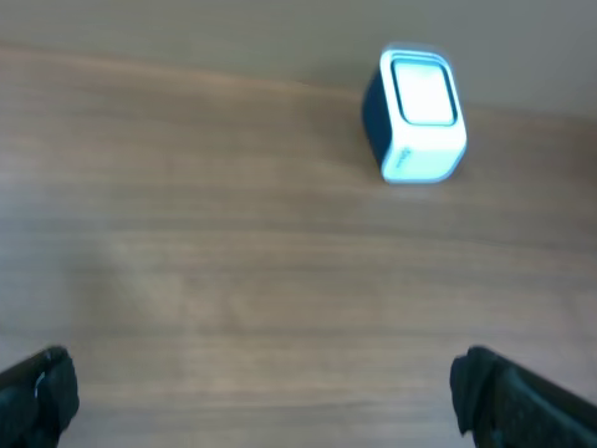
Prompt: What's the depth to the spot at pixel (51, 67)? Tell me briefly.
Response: Looking through the camera, the spot at pixel (51, 67) is about 43.7 cm away.

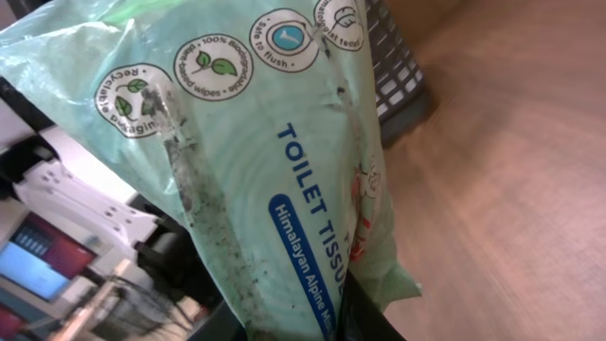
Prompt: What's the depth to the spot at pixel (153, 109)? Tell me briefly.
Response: Looking through the camera, the spot at pixel (153, 109) is about 6.3 cm away.

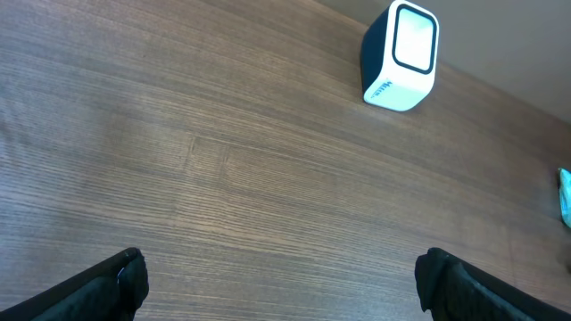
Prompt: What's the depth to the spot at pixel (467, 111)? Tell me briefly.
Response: Looking through the camera, the spot at pixel (467, 111) is about 51.3 cm away.

